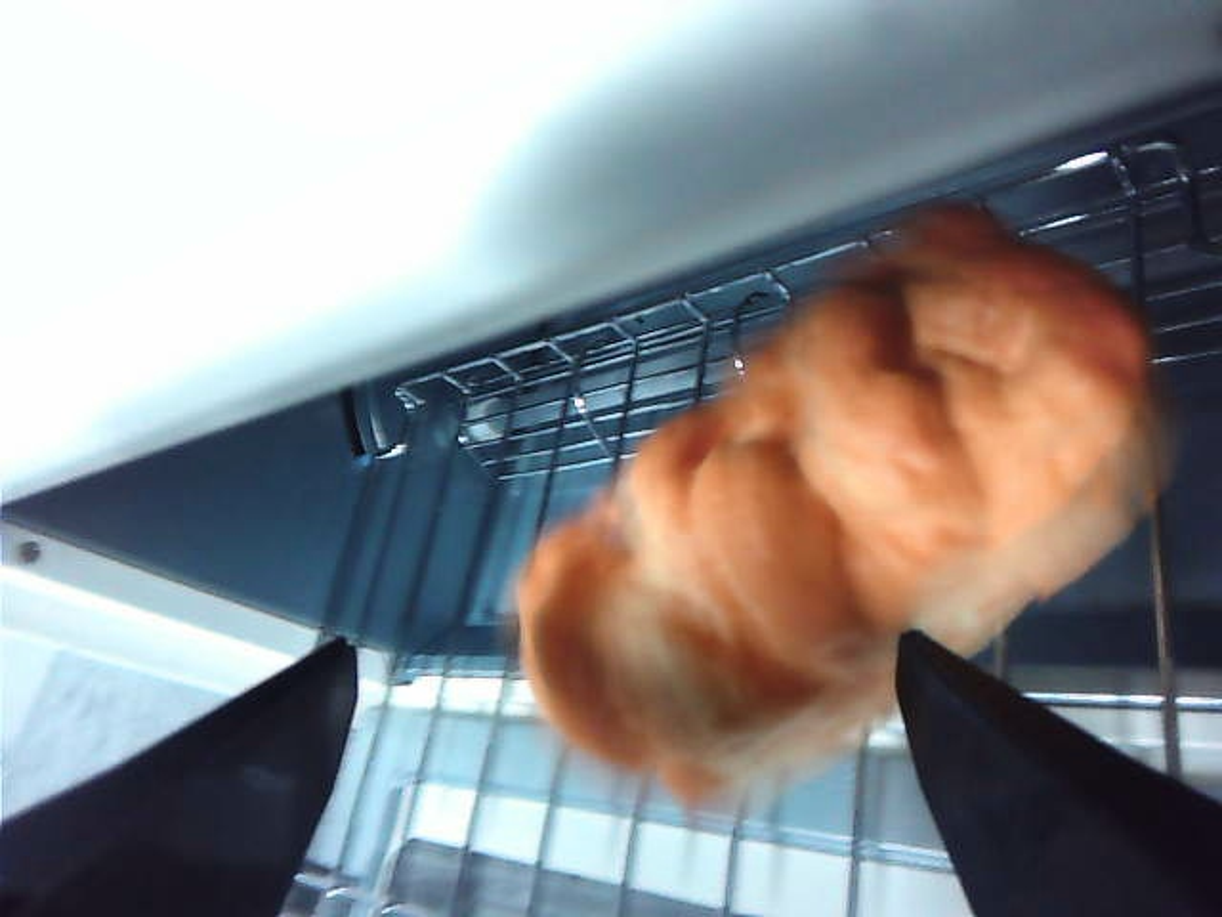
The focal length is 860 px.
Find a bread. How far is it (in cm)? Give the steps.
Location: (860, 518)
Endpoints: (571, 743), (1119, 293)
Apparent size = √((1119 - 571)² + (743 - 293)²) = 709 px
Real size ≈ 10.8 cm
Distance = focal length × real size / apparent size = 860 × 10.8 / 709 = 13.1 cm
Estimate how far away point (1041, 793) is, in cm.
8.6
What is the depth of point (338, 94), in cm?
7.0
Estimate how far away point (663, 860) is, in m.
0.25
